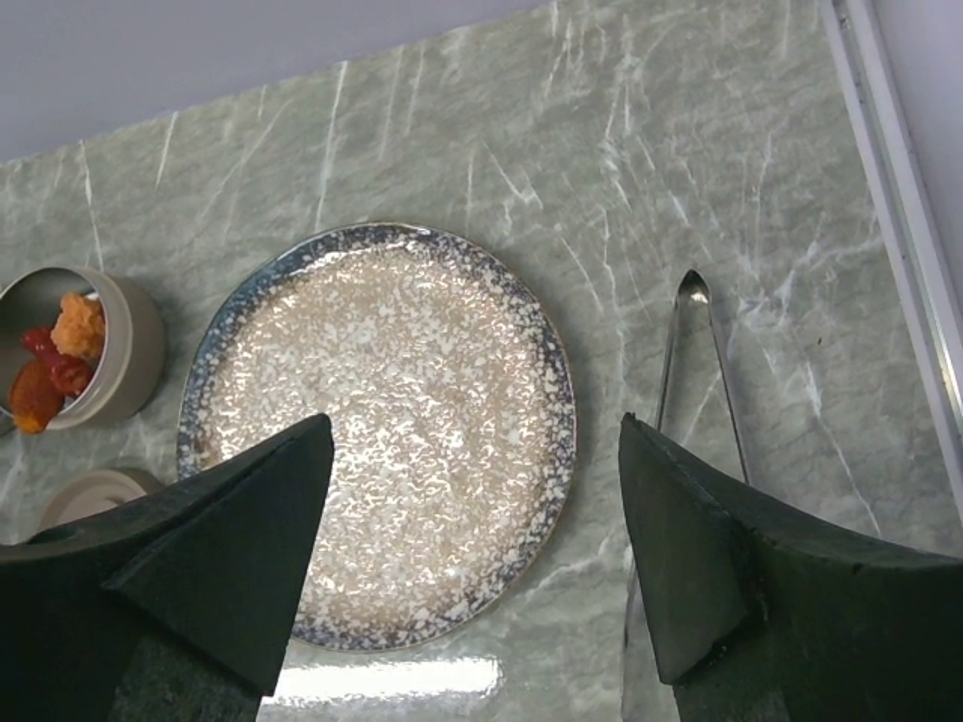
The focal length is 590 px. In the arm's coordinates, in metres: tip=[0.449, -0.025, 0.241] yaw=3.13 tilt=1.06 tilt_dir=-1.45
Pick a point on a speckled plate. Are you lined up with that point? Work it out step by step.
Speckled plate: pixel (393, 330)
Going straight down, the gripper lands at: (567, 448)
Offset right in the picture ≈ -0.116 m
Offset up in the picture ≈ 0.078 m
Picture right, in the arm's axes = (cos(yaw), sin(yaw)) = (cos(3.13), sin(3.13)) = (-1.000, 0.012)
Picture up, in the arm's axes = (-sin(yaw), cos(yaw)) = (-0.012, -1.000)
Move = offset right × picture right + offset up × picture up = -0.116 × (-1.000, 0.012) + 0.078 × (-0.012, -1.000) = (0.115, -0.079) m
Target = tip + move = (0.449, -0.025) + (0.115, -0.079) = (0.564, -0.104) m
Length of the move = √(0.115² + (-0.079)²) = 0.140 m
Lined up (within 0.02 m)? 0.140 ≥ 0.02, so no
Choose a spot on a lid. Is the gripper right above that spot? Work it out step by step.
Lid: pixel (98, 489)
Going straight down, the gripper lands at: (567, 448)
Offset right in the picture ≈ -0.344 m
Offset up in the picture ≈ -0.031 m
Picture right, in the arm's axes = (cos(yaw), sin(yaw)) = (cos(3.13), sin(3.13)) = (-1.000, 0.012)
Picture up, in the arm's axes = (-sin(yaw), cos(yaw)) = (-0.012, -1.000)
Move = offset right × picture right + offset up × picture up = -0.344 × (-1.000, 0.012) + (-0.031) × (-0.012, -1.000) = (0.344, 0.027) m
Target = tip + move = (0.449, -0.025) + (0.344, 0.027) = (0.793, 0.002) m
Length of the move = √(0.344² + 0.027²) = 0.345 m
Lined up (within 0.02 m)? 0.345 ≥ 0.02, so no
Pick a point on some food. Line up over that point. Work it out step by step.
Food: pixel (78, 334)
Going straight down, the gripper lands at: (567, 448)
Offset right in the picture ≈ -0.310 m
Offset up in the picture ≈ 0.071 m
Picture right, in the arm's axes = (cos(yaw), sin(yaw)) = (cos(3.13), sin(3.13)) = (-1.000, 0.012)
Picture up, in the arm's axes = (-sin(yaw), cos(yaw)) = (-0.012, -1.000)
Move = offset right × picture right + offset up × picture up = -0.310 × (-1.000, 0.012) + 0.071 × (-0.012, -1.000) = (0.309, -0.075) m
Target = tip + move = (0.449, -0.025) + (0.309, -0.075) = (0.758, -0.100) m
Length of the move = √(0.309² + (-0.075)²) = 0.318 m
Lined up to begin with (within 0.02 m)? 0.318 ≥ 0.02, so no
